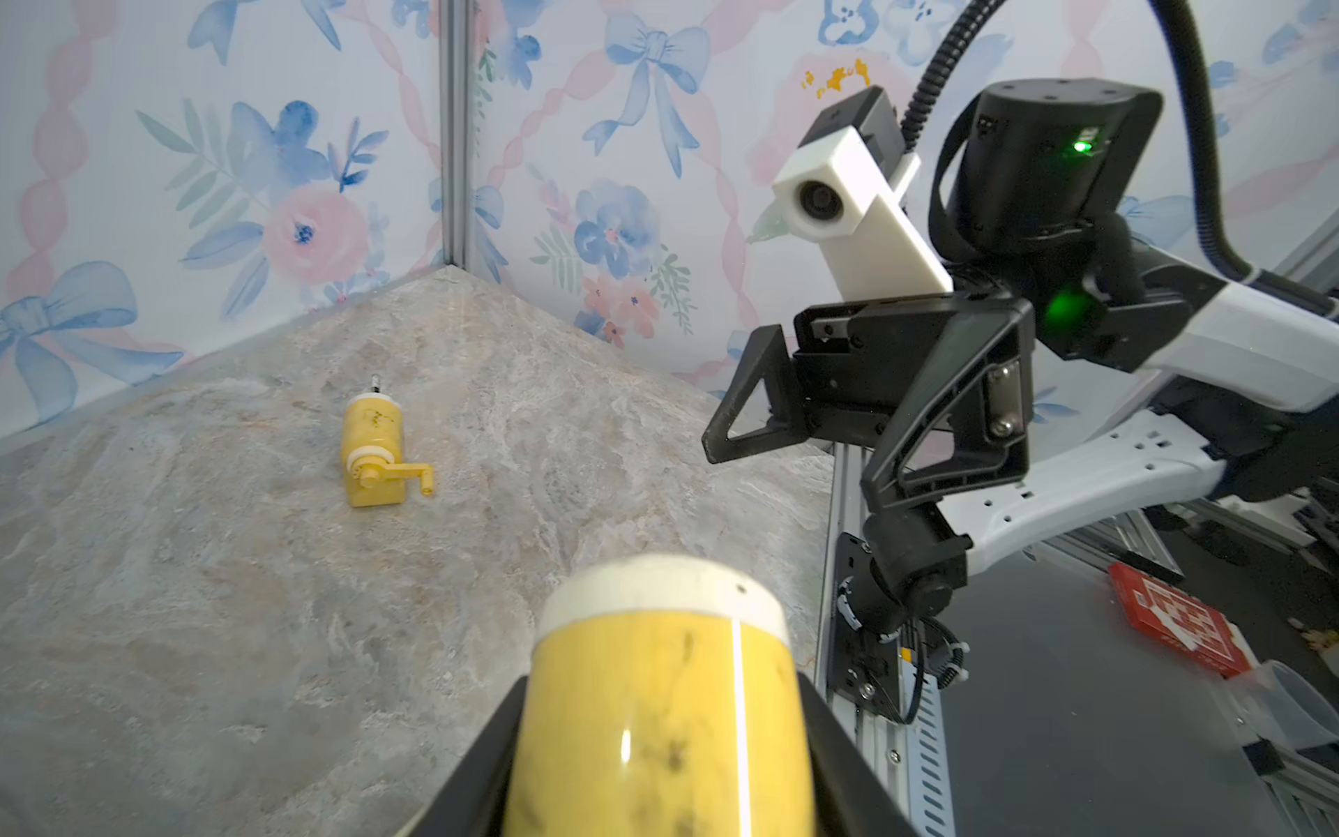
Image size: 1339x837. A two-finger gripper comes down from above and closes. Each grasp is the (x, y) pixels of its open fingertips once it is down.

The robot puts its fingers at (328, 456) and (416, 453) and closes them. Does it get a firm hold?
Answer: Yes

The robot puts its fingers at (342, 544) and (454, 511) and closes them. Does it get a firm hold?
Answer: No

